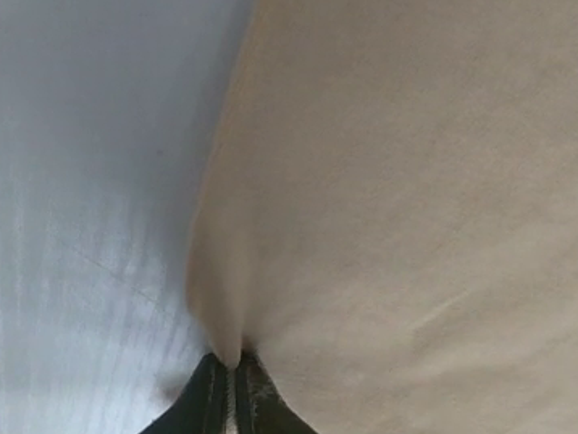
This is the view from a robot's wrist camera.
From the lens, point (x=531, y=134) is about 4.3 inches away.
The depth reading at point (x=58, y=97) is 4.0 inches.
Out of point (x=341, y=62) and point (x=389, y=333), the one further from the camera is point (x=389, y=333).
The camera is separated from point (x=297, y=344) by 5.4 inches.
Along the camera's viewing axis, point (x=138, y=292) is 5.0 inches out.
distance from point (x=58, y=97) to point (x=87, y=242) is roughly 1.2 inches
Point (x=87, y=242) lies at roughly 4.7 inches from the camera.
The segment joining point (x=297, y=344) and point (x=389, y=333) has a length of 0.8 inches.
